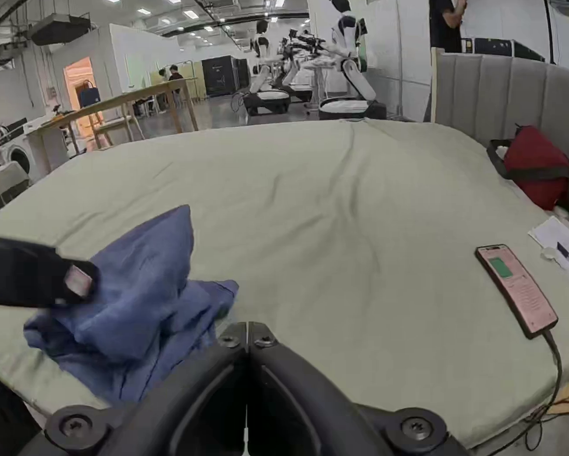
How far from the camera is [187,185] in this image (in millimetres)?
538

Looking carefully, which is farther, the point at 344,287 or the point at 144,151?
the point at 144,151

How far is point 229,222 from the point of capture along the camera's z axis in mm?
402

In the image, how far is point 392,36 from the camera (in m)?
2.491

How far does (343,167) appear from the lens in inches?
22.75

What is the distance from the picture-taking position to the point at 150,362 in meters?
0.185

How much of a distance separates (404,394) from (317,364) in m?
0.088

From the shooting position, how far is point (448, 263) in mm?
305

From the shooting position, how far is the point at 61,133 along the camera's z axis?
6.288 feet

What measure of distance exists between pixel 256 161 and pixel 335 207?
0.299 metres

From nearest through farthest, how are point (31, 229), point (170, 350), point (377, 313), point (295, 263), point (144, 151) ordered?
1. point (170, 350)
2. point (377, 313)
3. point (295, 263)
4. point (31, 229)
5. point (144, 151)

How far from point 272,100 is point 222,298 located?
3770mm

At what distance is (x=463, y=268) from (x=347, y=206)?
0.717 ft

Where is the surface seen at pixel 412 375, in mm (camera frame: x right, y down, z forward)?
(126, 138, 193)

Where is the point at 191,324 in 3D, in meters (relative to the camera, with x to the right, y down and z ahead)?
(-0.090, 0.098, 0.225)

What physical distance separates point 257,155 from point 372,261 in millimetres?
480

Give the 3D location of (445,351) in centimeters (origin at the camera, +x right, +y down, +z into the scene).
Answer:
(17.1, 12.7, 20.7)

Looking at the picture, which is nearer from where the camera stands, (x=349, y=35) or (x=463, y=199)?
(x=463, y=199)

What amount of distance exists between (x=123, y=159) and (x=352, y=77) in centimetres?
232.0

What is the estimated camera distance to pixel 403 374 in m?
0.194

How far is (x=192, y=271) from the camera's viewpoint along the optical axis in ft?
1.020

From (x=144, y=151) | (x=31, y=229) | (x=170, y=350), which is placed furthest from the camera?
(x=144, y=151)

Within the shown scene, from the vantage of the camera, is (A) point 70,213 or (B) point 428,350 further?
(A) point 70,213
